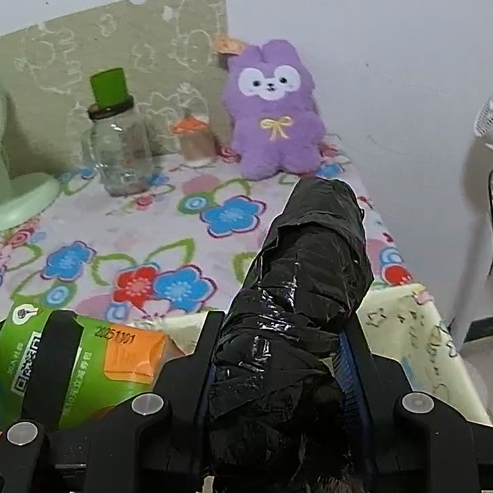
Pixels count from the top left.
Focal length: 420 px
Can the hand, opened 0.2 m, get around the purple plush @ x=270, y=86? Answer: yes
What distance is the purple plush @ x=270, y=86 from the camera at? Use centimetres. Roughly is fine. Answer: Somewhere near 58 cm.
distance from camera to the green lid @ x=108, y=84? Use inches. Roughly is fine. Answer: Maybe 20 in.
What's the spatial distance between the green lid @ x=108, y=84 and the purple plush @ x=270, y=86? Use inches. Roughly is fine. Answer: 9 in
